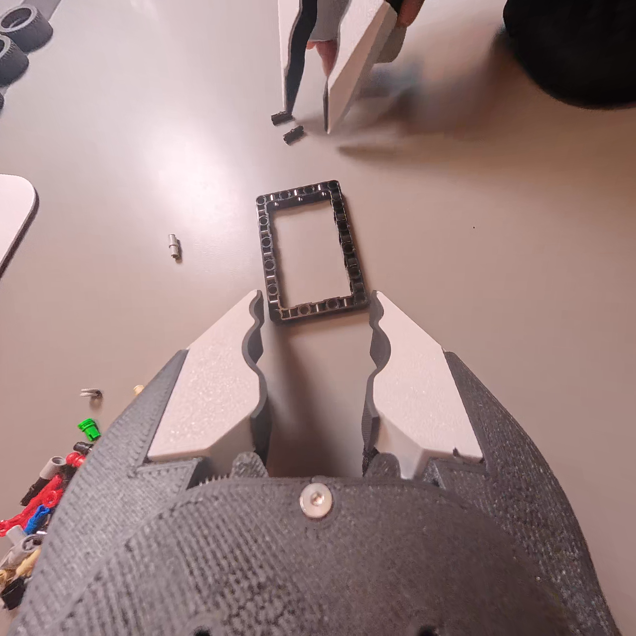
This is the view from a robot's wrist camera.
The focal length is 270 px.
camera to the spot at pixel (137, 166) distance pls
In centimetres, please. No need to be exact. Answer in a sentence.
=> From the lens, the spot at pixel (137, 166) is about 20 cm away.
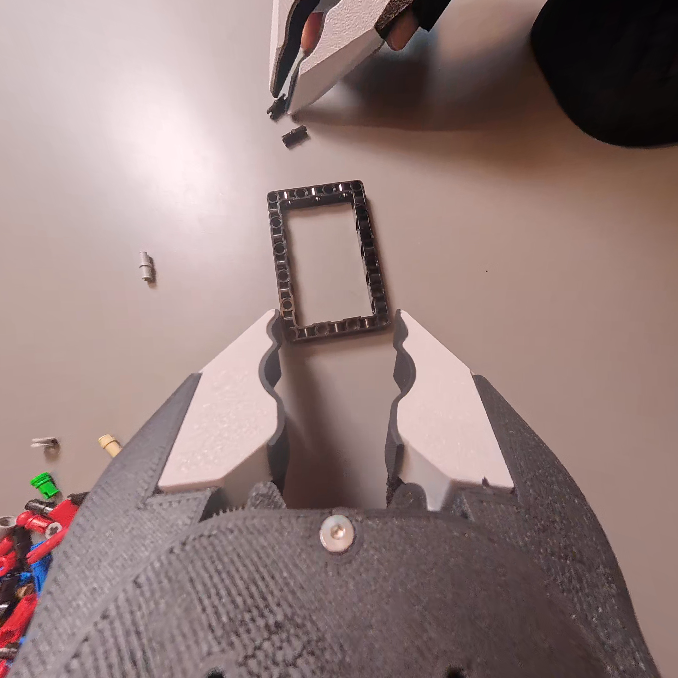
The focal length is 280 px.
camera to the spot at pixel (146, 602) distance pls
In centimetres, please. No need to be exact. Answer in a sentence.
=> From the lens, the spot at pixel (146, 602) is about 4 cm away.
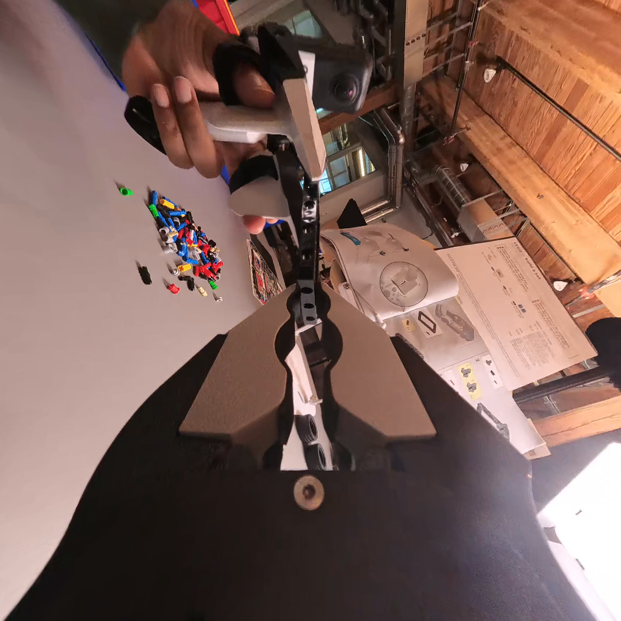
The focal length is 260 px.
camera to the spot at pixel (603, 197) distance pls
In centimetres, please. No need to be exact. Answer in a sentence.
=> From the lens, the spot at pixel (603, 197) is about 247 cm away.
